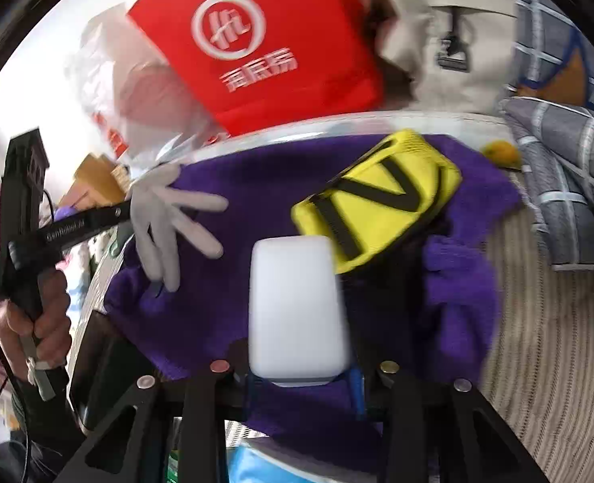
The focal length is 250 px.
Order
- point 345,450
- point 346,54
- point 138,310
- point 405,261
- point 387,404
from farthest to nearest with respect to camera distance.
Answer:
1. point 138,310
2. point 346,54
3. point 405,261
4. point 345,450
5. point 387,404

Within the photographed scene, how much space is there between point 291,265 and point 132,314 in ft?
0.787

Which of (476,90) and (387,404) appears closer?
(387,404)

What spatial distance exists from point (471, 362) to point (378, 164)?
0.416ft

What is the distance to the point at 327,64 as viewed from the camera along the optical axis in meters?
0.196

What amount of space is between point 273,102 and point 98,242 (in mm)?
1055

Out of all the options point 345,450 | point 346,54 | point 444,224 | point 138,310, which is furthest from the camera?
point 138,310

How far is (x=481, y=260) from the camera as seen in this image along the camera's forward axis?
0.278 ft

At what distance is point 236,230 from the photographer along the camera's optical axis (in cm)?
22.5

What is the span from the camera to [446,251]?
0.098 m

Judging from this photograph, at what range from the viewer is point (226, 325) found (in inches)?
6.94

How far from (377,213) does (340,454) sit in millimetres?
128

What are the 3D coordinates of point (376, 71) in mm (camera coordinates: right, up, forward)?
(80, 179, 203)

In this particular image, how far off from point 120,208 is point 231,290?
0.411 ft

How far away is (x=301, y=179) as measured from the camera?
0.213 metres

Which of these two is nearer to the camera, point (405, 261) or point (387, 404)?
point (387, 404)

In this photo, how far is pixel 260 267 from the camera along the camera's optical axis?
102mm

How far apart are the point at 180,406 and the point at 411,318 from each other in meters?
0.116

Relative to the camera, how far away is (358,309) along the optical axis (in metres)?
0.138

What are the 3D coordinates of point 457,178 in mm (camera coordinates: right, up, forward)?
(90, 37, 115)

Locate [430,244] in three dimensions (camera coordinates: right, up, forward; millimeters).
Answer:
(64, -1, 106)

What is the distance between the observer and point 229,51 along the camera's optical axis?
20.3cm

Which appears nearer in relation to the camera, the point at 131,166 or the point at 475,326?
the point at 475,326
